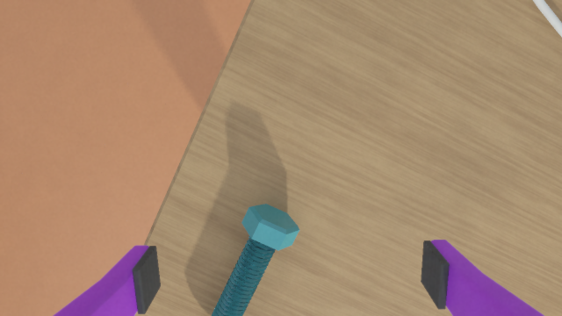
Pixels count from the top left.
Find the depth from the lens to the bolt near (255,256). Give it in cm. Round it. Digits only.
19
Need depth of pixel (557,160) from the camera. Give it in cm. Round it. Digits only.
19
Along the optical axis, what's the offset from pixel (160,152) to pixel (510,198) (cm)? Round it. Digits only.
-94
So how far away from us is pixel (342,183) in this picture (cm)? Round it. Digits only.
20
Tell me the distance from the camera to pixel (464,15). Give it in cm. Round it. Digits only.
18
